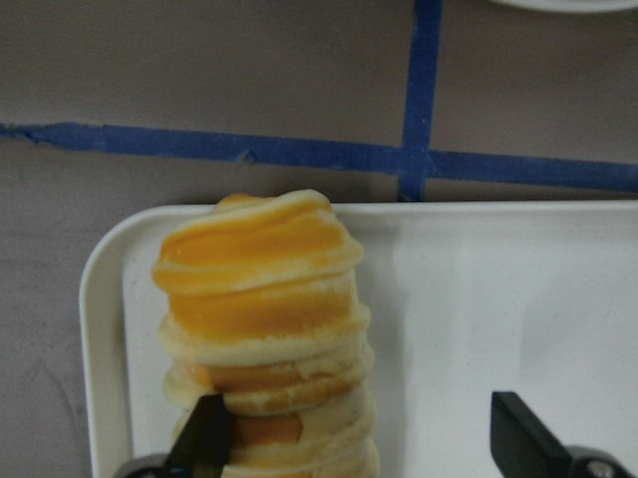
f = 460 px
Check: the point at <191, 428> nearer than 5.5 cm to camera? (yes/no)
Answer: no
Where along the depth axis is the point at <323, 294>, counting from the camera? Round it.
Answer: The camera is 13 cm from the point at <323, 294>.
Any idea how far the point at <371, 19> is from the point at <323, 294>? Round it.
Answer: roughly 10 cm
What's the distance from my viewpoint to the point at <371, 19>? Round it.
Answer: That's 16 cm.
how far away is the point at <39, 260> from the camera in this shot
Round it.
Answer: It's roughly 17 cm from the lens.
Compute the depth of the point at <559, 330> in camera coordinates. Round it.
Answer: It's 17 cm away.
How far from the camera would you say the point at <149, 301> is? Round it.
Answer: Its depth is about 17 cm.
